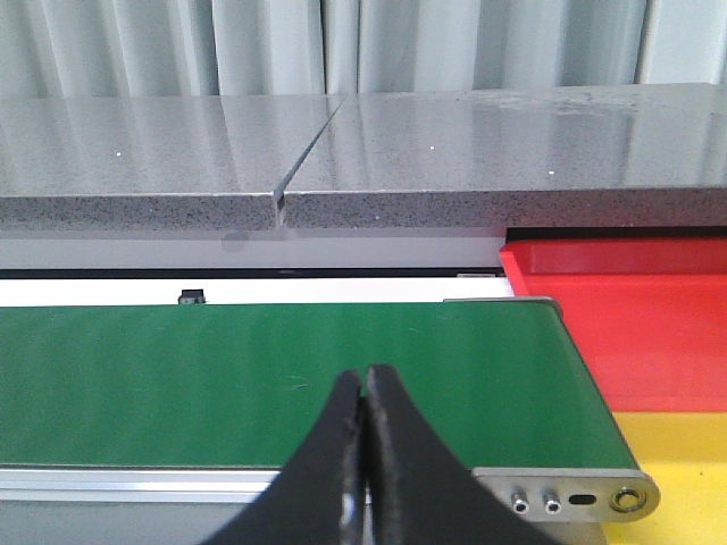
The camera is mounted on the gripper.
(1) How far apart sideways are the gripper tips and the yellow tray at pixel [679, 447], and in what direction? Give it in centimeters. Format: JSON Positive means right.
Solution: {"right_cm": 18.5}
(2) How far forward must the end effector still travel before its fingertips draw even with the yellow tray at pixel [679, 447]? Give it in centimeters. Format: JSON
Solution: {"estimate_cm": 17.7}
